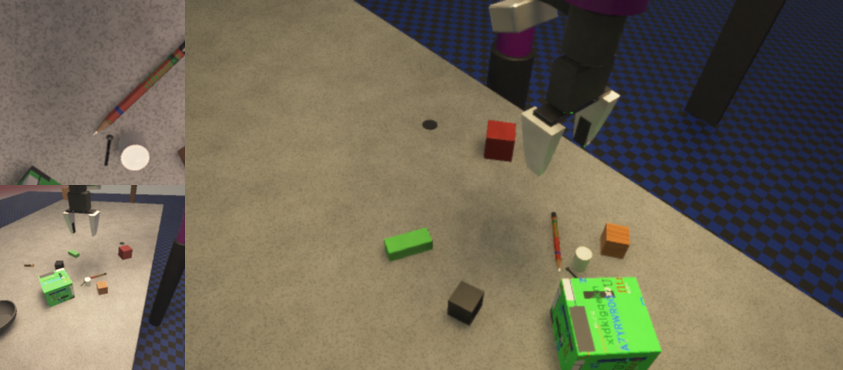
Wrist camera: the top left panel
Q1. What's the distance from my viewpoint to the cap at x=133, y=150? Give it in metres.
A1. It's about 0.266 metres away.

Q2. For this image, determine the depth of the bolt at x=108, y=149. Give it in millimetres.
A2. The bolt at x=108, y=149 sits about 290 millimetres away.

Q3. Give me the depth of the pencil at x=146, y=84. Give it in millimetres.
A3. Roughly 272 millimetres from the viewpoint.

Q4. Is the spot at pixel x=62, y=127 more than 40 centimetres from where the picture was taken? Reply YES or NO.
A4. NO.

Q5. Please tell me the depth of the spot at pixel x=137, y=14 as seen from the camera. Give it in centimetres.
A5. Somewhere near 26.5 centimetres.

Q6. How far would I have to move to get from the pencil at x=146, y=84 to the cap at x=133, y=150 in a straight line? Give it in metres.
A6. It's about 0.047 metres.

